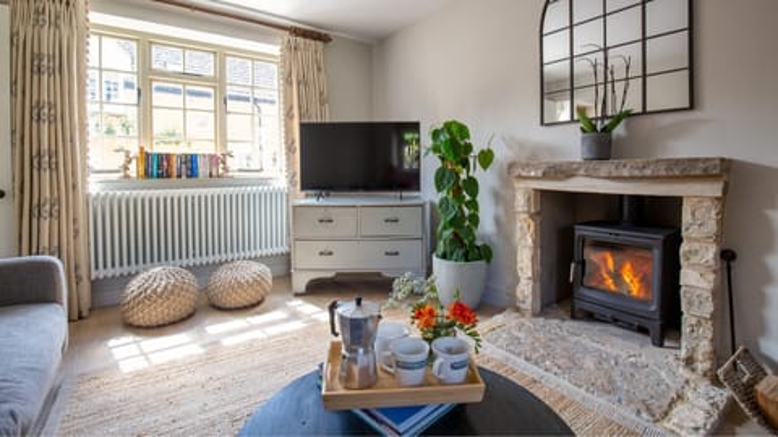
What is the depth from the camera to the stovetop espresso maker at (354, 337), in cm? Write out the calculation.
Edges: (356, 296), (365, 388)
Real span across the line of sight ≈ 22.4 cm
Span in the image = √((365 − 356)² + (388 − 296)²) = 92 px
Focal length ≈ 420 px
Depth = focal length × real span / span in the image = 420 × 22.4 / 92 = 102.3 cm
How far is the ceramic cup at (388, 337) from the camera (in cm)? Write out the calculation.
Edges: (376, 353), (408, 325)
Real span across the line of sight ≈ 11.7 cm
Span in the image = √((408 − 376)² + (353 − 325)²) = 43 px
Depth = focal length × real span / span in the image = 420 × 11.7 / 43 = 114.3 cm
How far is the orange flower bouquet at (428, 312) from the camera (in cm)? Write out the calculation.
Edges: (395, 279), (479, 351)
Real span across the line of sight ≈ 29.8 cm
Span in the image = √((479 − 395)² + (351 − 279)²) = 111 px
Depth = focal length × real span / span in the image = 420 × 29.8 / 111 = 112.8 cm
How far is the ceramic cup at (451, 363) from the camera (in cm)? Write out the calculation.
Edges: (451, 336), (451, 384)
Real span across the line of sight ≈ 11.5 cm
Span in the image = 384 − 336 = 48 px
Depth = focal length × real span / span in the image = 420 × 11.5 / 48 = 100.6 cm
